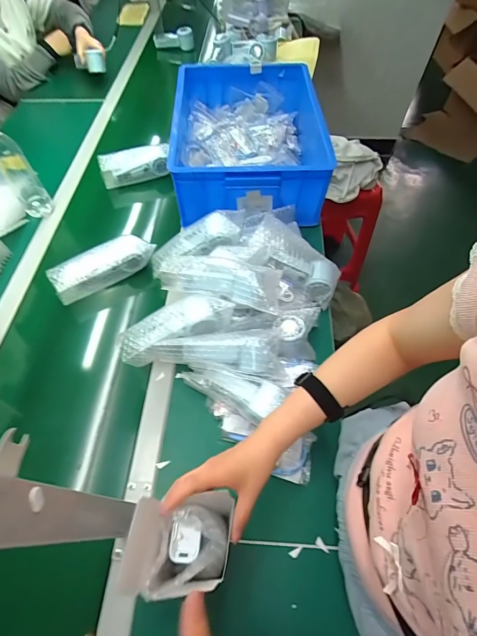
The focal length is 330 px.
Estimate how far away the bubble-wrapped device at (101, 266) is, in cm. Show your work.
Endpoints: (55, 290), (155, 244)
True span ~ 23.2 cm
Span in the image = sqrt((155 - 55)**2 + (290 - 244)**2) = 110 px
Distance from the camera = focal length * true span / span in the image = 330 * 23.2 / 110 = 69.6 cm
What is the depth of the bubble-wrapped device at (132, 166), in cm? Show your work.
Endpoints: (100, 173), (167, 158)
True span ~ 18.2 cm
Span in the image = sqrt((167 - 100)**2 + (173 - 158)**2) = 69 px
Distance from the camera = focal length * true span / span in the image = 330 * 18.2 / 69 = 87.0 cm
